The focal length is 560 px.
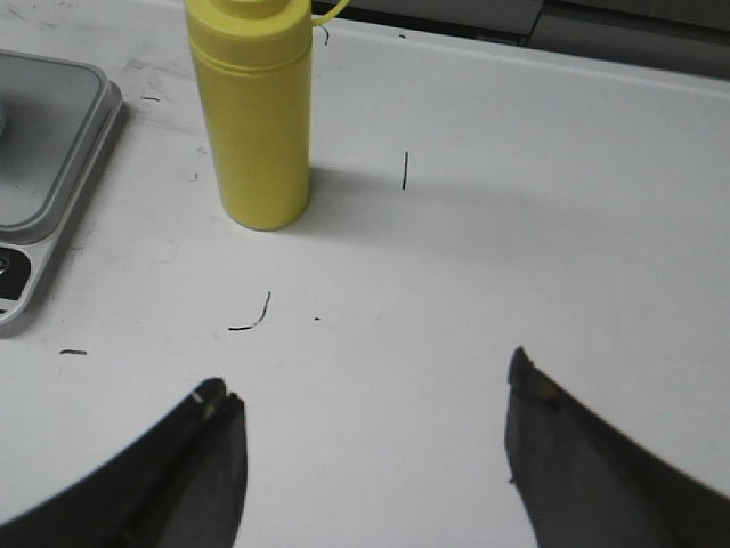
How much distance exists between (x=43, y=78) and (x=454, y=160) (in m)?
0.303

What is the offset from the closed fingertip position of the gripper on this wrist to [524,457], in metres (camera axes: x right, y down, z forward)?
(0.027, 0.004, -0.013)

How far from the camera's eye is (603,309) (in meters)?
0.392

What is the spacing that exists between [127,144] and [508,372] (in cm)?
31.7

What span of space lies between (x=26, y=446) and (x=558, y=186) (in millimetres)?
398

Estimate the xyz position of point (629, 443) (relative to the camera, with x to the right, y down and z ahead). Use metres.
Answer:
(0.039, 0.027, 0.083)

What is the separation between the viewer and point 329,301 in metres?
0.374

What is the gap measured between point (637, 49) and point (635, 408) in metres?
0.335

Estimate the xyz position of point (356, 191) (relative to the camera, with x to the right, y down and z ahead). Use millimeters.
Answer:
(-4, -52, 423)

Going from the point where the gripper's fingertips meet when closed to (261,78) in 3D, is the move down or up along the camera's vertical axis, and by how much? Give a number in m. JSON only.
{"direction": "up", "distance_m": 0.122}

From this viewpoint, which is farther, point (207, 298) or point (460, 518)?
point (207, 298)

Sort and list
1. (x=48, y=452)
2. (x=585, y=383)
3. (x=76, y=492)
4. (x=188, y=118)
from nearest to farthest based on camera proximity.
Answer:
(x=76, y=492), (x=48, y=452), (x=585, y=383), (x=188, y=118)

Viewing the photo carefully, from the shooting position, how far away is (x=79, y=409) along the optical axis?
12.78 inches

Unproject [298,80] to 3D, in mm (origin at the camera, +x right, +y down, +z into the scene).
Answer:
(-33, -93, 291)

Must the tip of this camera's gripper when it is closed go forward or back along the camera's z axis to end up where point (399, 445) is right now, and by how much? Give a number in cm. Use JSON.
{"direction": "forward", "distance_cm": 21.6}

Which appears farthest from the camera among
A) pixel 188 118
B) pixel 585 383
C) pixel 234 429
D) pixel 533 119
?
pixel 533 119

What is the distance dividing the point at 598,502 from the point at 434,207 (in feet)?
1.169

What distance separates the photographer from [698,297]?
0.406 m

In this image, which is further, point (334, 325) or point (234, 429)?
point (334, 325)

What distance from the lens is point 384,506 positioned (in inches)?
12.41

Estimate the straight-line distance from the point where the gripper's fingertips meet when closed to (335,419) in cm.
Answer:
22.9

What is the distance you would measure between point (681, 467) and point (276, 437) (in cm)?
24.4

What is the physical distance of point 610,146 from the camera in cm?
47.1

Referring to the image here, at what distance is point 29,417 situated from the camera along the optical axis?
32.0cm

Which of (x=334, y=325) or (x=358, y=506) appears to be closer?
(x=358, y=506)

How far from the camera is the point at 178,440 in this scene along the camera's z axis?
0.283 feet

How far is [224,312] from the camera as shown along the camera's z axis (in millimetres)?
363
